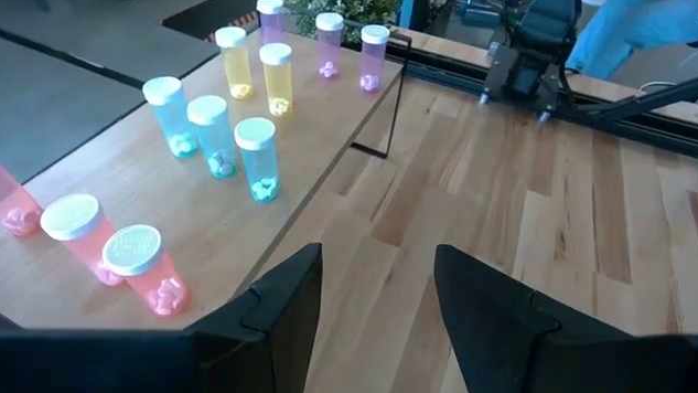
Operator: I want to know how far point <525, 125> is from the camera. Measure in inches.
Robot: I'd estimate 23.4 inches.
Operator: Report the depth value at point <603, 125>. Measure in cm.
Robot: About 58.8 centimeters.
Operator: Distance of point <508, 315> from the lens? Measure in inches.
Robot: About 2.6 inches from the camera.
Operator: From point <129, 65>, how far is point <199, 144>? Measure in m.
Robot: Looks like 2.267 meters.
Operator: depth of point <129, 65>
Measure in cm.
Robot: 211.0 centimeters or so.
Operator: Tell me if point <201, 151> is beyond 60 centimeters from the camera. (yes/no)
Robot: no
